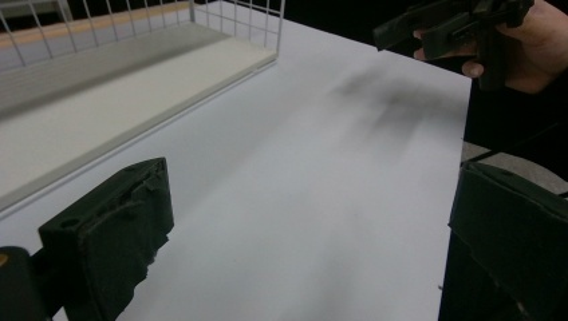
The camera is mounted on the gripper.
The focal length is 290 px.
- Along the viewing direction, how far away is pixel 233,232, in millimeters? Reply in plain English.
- Seen from the camera, pixel 233,232 lies at a depth of 193 millimeters.
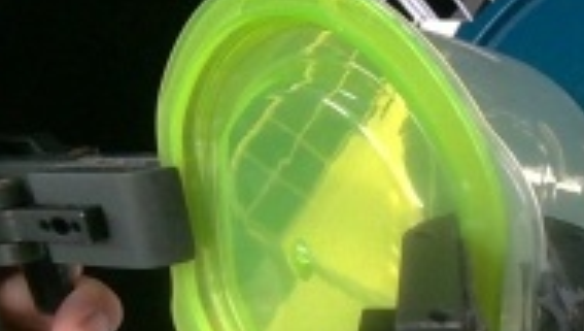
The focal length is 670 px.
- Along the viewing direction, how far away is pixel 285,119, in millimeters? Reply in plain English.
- Seen from the camera, pixel 285,119 lies at a depth of 131 millimeters.
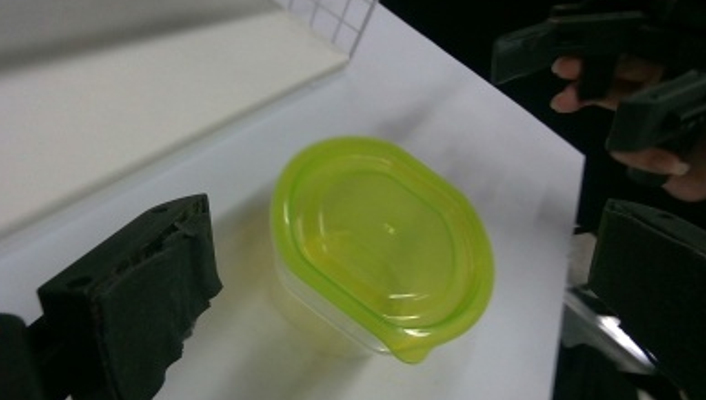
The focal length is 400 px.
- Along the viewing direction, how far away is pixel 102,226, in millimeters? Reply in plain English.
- Seen from the camera, pixel 102,226 lies at a depth of 187 millimeters.
